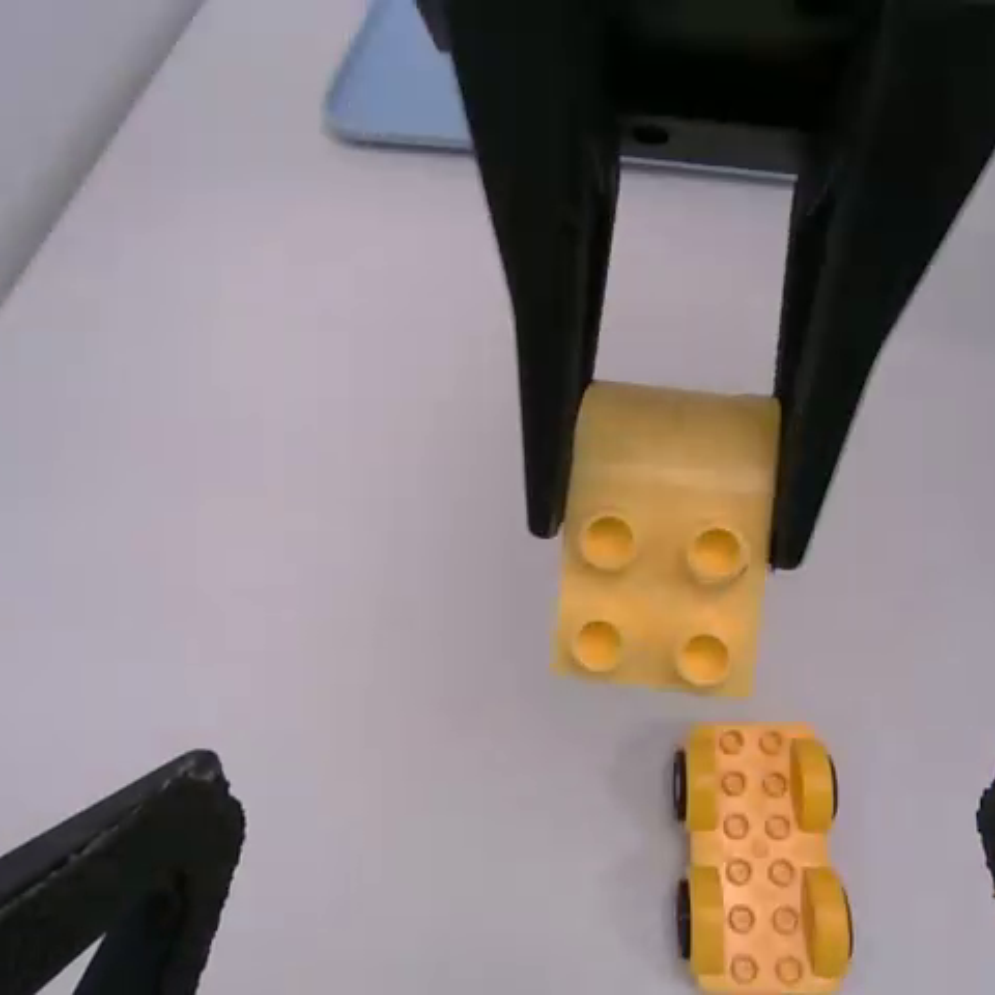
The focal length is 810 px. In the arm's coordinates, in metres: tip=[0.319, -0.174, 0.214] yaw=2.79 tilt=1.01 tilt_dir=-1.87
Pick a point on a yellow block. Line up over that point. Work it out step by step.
Yellow block: at (672, 486)
Where the gripper would land: (650, 936)
Offset right in the image ≈ 0.009 m
Offset up in the image ≈ 0.047 m
Image right, in the arm's axes = (cos(yaw), sin(yaw)) = (cos(2.79), sin(2.79)) = (-0.939, 0.344)
Image up, in the arm's axes = (-sin(yaw), cos(yaw)) = (-0.344, -0.939)
Move = offset right × image right + offset up × image up = 0.009 × (-0.939, 0.344) + 0.047 × (-0.344, -0.939) = (-0.025, -0.041) m
New position = tip + move = (0.319, -0.174) + (-0.025, -0.041) = (0.294, -0.215) m
Distance to move = √((-0.025)² + (-0.041)²) = 0.048 m
Lined up before the move (within 0.02 m)? 0.048 ≥ 0.02, so no
